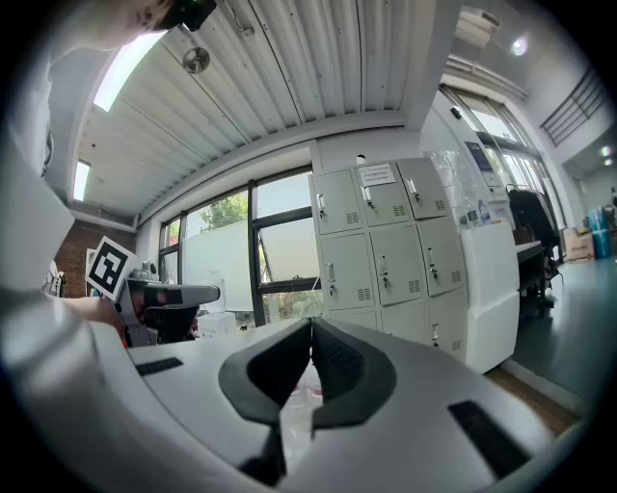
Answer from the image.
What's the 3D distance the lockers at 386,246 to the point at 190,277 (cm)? approx. 287.4 cm
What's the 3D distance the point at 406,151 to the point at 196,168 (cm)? approx. 283.9 cm
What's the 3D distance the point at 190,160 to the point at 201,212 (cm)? approx. 93.4 cm
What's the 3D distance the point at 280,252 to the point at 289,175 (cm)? approx. 105.7 cm
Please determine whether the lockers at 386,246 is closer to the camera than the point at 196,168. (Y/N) Y
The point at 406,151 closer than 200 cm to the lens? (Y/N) Y
